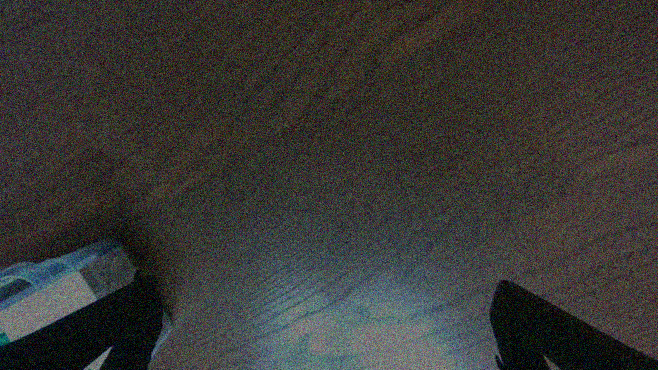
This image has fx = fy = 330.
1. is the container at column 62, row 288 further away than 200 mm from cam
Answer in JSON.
{"result": true}
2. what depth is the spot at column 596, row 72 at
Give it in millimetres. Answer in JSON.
{"result_mm": 281}
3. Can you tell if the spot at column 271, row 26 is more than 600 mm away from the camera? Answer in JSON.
{"result": false}
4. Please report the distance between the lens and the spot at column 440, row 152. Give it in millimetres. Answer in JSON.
{"result_mm": 295}
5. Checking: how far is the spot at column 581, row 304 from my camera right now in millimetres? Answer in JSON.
{"result_mm": 311}
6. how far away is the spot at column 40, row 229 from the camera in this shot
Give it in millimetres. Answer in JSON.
{"result_mm": 320}
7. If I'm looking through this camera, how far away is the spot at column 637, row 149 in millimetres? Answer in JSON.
{"result_mm": 288}
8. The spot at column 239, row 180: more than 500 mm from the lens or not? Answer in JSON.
{"result": false}
